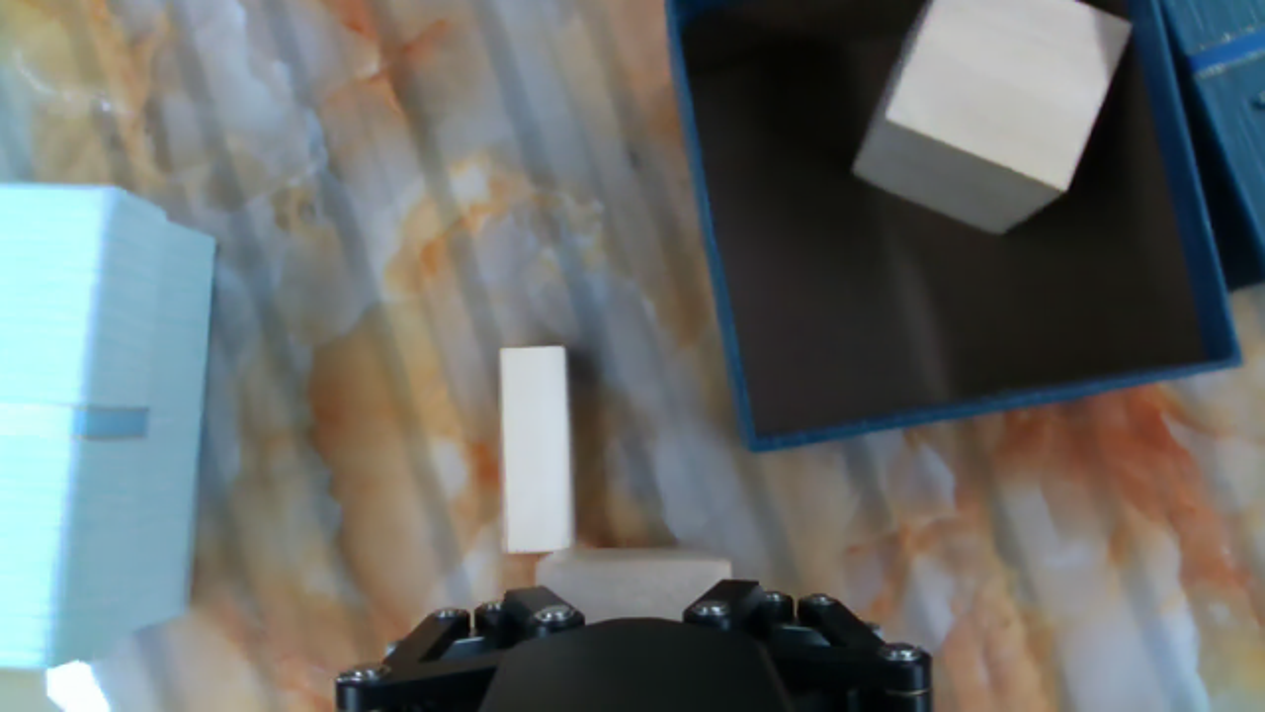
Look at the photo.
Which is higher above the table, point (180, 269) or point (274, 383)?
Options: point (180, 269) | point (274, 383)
point (180, 269)
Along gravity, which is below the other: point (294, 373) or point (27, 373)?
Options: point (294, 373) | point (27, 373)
point (294, 373)
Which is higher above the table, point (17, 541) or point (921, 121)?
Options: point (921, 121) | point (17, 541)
point (17, 541)
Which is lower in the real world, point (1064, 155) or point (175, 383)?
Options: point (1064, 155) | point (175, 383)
point (175, 383)
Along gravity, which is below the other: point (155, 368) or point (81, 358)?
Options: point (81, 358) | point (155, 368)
point (155, 368)
